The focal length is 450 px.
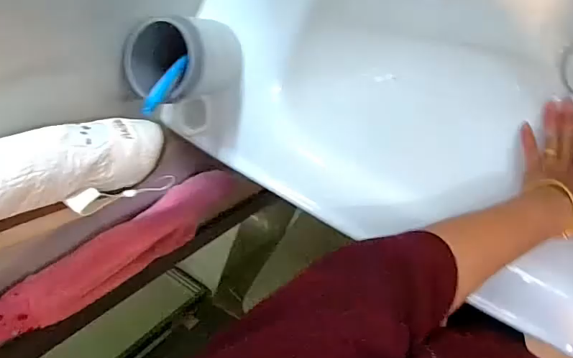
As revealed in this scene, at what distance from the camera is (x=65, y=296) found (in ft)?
1.41

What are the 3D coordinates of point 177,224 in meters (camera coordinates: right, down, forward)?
(-0.150, 0.061, 0.595)

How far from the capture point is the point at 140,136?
364 millimetres

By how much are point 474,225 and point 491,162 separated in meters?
0.14

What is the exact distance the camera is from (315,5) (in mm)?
419

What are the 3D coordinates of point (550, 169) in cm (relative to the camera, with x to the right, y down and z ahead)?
(28.6, -0.9, 42.4)

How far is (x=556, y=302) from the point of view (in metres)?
0.39

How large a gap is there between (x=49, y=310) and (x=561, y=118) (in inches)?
24.03

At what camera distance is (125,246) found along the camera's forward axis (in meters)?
0.51

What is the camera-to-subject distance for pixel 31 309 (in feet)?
1.25

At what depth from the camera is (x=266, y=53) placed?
1.440 feet

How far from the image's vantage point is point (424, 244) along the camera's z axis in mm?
292

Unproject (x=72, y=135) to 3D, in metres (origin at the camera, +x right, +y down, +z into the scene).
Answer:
(-0.163, -0.031, 0.308)

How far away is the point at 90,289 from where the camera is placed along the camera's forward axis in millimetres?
468

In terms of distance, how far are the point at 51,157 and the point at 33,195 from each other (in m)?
0.03
